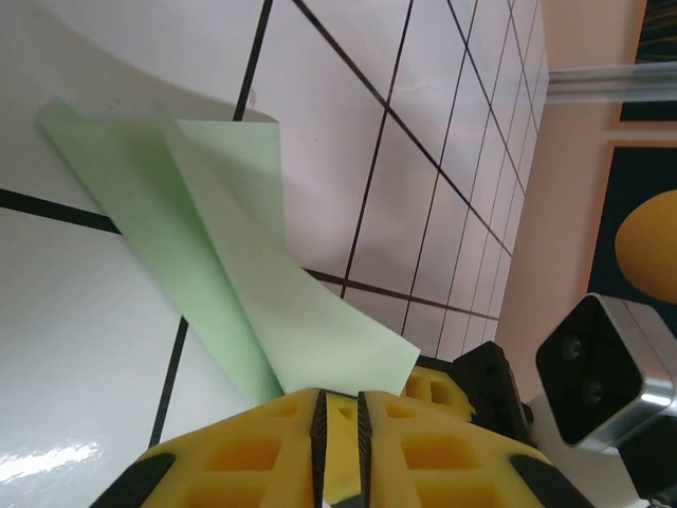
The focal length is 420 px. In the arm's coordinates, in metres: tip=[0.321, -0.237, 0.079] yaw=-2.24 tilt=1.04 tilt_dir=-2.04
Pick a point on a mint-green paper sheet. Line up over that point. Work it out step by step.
Mint-green paper sheet: pixel (188, 189)
Spot straight below the gripper: (148, 334)
Error right in the picture ≈ 0.016 m
Error up in the picture ≈ 0.043 m
Picture right, in the arm's axes = (cos(yaw), sin(yaw)) = (cos(-2.24), sin(-2.24)) = (-0.620, -0.784)
Picture up, in the arm's axes = (-sin(yaw), cos(yaw)) = (0.784, -0.620)
Move = error right * picture right + error up * picture up = 0.016 * (-0.620, -0.784) + 0.043 * (0.784, -0.620) = (0.024, -0.039) m
New position = tip + move = (0.321, -0.237) + (0.024, -0.039) = (0.345, -0.276) m
Distance to move = sqrt(0.024^2 + (-0.039)^2) = 0.046 m
Already lined up (within 0.02 m)? 0.046 >= 0.02, so no
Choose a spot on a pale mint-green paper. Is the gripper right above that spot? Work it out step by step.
Pale mint-green paper: pixel (325, 360)
Spot straight below the gripper: (148, 334)
Error right in the picture ≈ 0.039 m
Error up in the picture ≈ -0.017 m
Picture right, in the arm's axes = (cos(yaw), sin(yaw)) = (cos(-2.24), sin(-2.24)) = (-0.620, -0.784)
Picture up, in the arm's axes = (-sin(yaw), cos(yaw)) = (0.784, -0.620)
Move = error right * picture right + error up * picture up = 0.039 * (-0.620, -0.784) + (-0.017) * (0.784, -0.620) = (-0.038, -0.020) m
New position = tip + move = (0.321, -0.237) + (-0.038, -0.020) = (0.283, -0.257) m
Distance to move = sqrt((-0.038)^2 + (-0.020)^2) = 0.043 m
Lined up (within 0.02 m)? 0.043 >= 0.02, so no
